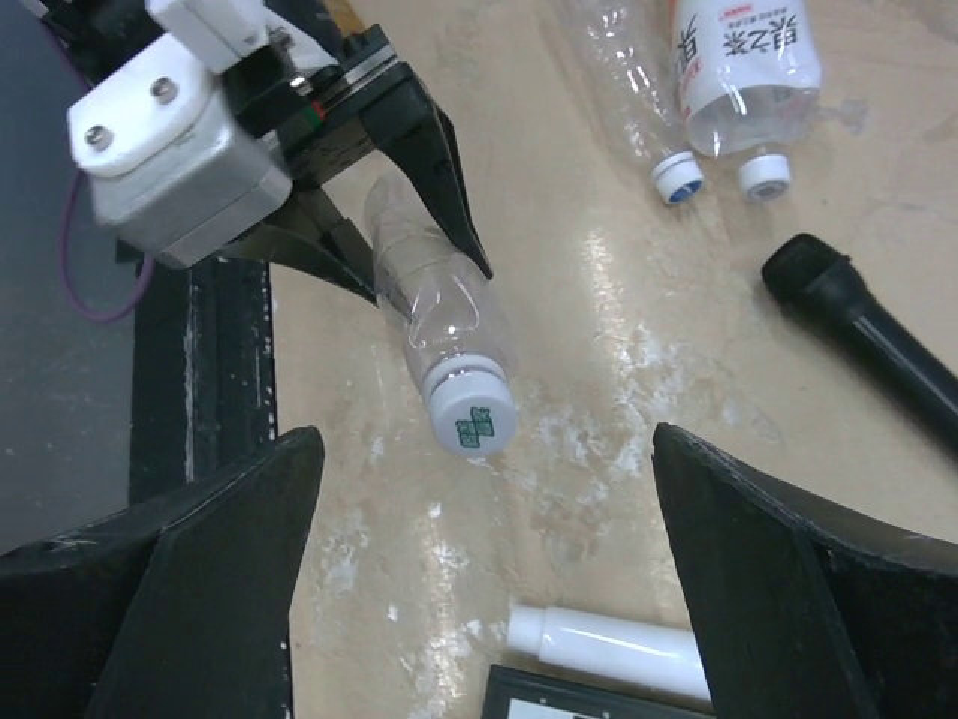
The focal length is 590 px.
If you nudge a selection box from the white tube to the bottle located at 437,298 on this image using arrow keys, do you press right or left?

left

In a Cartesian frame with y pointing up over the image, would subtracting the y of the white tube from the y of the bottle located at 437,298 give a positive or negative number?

positive

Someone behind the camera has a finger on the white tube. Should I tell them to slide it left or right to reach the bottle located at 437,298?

left

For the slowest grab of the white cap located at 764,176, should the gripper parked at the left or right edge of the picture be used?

left

